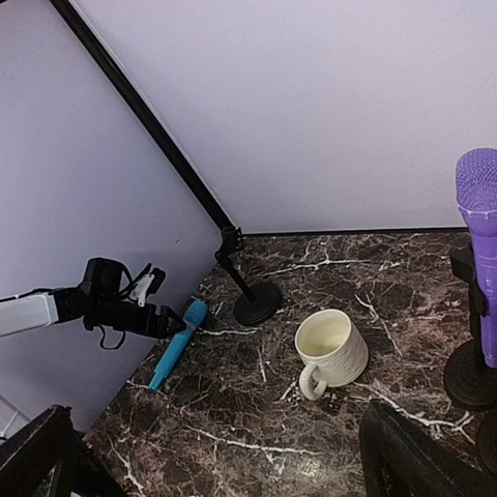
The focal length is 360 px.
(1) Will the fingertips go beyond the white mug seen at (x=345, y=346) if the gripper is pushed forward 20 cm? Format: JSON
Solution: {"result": false}
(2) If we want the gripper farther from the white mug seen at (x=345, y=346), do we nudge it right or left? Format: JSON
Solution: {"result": "left"}
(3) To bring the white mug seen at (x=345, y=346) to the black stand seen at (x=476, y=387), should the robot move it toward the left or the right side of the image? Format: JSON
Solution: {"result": "right"}
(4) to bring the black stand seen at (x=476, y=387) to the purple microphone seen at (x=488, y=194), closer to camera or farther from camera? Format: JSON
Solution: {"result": "closer"}
